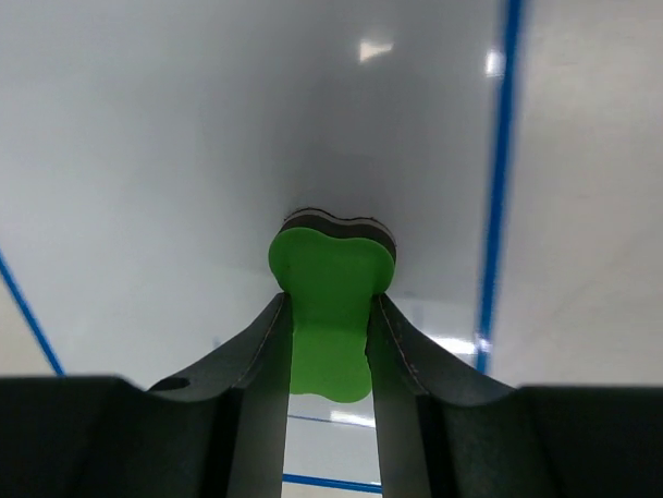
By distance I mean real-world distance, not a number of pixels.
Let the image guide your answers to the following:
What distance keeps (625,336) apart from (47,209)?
0.743ft

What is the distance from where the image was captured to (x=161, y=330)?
192mm

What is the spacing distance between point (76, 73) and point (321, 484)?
0.218 m

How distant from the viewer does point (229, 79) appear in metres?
0.132

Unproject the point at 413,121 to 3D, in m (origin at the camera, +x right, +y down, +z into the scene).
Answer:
(0.024, -0.038, 0.127)

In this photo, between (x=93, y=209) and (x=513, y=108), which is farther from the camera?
(x=93, y=209)

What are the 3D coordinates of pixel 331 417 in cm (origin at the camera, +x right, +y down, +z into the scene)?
(0.0, 8.0, 19.9)

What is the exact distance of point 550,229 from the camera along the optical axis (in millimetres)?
134

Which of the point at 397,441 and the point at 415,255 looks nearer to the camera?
the point at 397,441

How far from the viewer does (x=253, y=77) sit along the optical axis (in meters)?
0.130

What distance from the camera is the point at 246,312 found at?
177 millimetres

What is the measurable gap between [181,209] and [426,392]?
12.3cm

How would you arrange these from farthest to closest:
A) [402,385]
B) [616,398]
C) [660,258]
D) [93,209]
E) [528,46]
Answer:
[93,209] > [660,258] > [528,46] > [402,385] > [616,398]

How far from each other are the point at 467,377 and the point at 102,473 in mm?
61

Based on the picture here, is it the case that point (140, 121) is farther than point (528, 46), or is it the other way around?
point (140, 121)

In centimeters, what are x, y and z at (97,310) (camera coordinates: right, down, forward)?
(-10.8, 2.8, 19.4)

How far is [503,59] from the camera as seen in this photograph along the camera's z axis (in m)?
0.114

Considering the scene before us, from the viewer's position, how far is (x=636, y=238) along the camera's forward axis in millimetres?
131

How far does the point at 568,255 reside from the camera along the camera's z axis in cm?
13.8

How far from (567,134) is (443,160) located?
0.114 feet

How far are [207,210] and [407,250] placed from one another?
0.243 ft

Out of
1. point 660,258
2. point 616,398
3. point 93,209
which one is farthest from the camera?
point 93,209

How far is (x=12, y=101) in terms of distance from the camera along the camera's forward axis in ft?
0.496
